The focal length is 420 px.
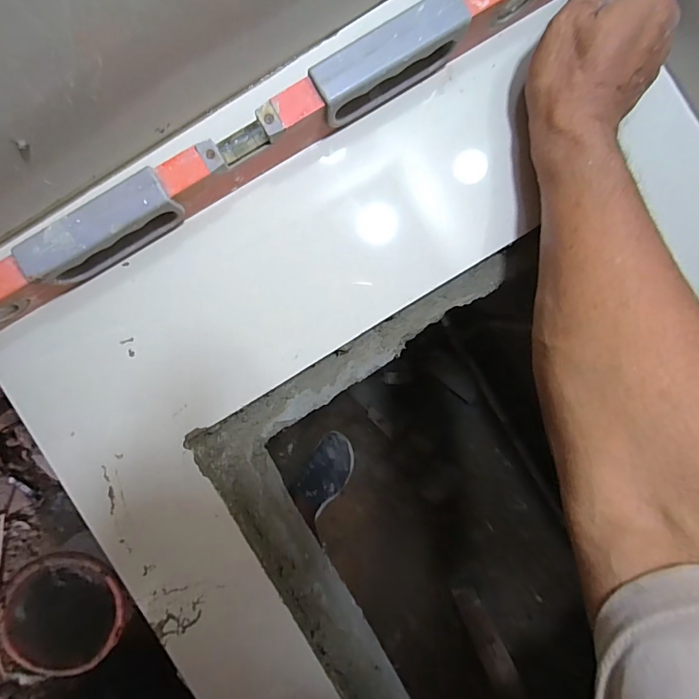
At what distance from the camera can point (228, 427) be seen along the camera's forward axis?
375 mm

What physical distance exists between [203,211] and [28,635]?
1197 millimetres

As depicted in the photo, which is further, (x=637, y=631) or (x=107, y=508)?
(x=107, y=508)

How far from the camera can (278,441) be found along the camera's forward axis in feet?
4.012

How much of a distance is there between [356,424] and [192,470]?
89.3 cm

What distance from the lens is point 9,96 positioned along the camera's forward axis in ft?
0.628

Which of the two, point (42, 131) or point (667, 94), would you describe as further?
point (667, 94)

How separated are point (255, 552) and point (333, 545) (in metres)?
0.949

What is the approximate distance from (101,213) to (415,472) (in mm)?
1091

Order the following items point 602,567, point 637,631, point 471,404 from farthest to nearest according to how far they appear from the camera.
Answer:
point 471,404
point 602,567
point 637,631

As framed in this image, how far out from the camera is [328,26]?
31.3 centimetres

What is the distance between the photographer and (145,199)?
0.869 feet

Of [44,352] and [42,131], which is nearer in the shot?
[42,131]

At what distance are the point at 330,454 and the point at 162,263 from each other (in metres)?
0.914

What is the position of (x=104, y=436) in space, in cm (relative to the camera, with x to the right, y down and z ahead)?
(-20.5, 7.1, 34.0)

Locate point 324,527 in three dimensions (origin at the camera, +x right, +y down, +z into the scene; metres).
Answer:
(-0.082, 0.492, 1.235)

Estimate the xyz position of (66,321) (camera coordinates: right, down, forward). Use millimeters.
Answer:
(-237, -24, 328)

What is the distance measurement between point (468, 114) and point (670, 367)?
234mm

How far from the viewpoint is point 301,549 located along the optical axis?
0.398 m

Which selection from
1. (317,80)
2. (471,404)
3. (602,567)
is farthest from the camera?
(471,404)

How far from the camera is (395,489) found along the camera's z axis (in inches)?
47.75

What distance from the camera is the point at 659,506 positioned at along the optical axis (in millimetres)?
224

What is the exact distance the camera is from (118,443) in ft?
1.123
